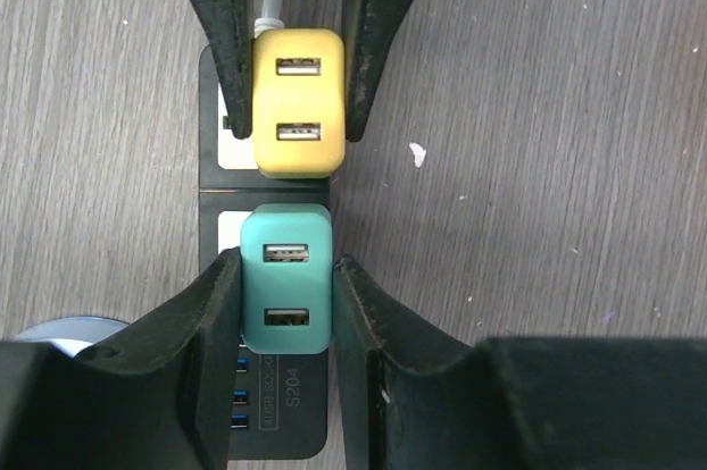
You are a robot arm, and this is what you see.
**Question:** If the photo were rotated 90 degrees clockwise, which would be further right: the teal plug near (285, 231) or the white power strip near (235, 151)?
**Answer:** the white power strip

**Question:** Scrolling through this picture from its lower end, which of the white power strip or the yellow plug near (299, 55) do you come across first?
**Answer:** the white power strip

